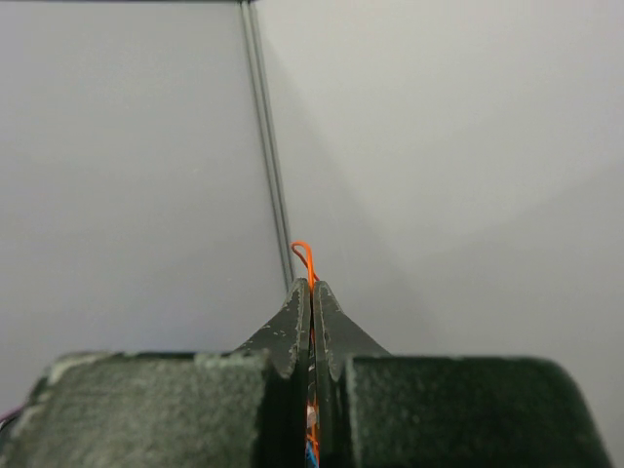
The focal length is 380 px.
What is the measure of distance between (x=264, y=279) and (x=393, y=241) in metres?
0.427

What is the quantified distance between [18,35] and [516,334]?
1047mm

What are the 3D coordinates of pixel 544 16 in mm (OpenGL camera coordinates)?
(327, 318, -541)

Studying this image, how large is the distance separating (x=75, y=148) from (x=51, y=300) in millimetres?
302

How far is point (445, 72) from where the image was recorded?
658 millimetres

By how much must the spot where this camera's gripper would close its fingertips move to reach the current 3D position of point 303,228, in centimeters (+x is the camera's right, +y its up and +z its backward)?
(-3.2, 4.6, -92.9)

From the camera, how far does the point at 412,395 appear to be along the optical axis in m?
0.032

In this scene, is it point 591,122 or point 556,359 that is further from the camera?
point 556,359

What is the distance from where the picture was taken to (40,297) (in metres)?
0.729

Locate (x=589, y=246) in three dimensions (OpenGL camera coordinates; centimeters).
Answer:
(43.5, -1.3, -60.0)

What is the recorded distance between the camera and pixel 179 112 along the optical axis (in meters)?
0.853

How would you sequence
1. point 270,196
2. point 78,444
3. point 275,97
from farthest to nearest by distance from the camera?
point 270,196 > point 275,97 > point 78,444

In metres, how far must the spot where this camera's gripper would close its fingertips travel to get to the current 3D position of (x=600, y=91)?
0.592

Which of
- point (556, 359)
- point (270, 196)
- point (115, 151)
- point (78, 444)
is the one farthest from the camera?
point (270, 196)

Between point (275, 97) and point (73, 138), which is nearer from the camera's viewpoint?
point (73, 138)

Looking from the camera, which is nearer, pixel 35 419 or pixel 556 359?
pixel 35 419

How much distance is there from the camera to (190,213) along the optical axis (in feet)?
3.011

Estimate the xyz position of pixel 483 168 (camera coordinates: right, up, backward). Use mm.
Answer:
(295, 124, -671)

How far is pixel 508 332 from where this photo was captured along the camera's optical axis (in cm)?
75.5

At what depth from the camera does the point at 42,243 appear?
0.715 metres

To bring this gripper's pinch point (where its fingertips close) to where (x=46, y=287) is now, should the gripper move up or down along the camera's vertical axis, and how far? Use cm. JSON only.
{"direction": "down", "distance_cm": 7.6}

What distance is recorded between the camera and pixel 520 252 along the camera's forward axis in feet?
2.227

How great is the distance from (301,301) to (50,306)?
2.699ft

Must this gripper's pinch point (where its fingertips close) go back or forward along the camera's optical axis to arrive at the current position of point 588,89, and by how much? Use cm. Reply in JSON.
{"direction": "forward", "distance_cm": 38.5}

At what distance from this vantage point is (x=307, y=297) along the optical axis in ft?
0.397

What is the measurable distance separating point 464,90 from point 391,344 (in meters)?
0.648

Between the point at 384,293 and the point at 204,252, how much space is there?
0.465 metres
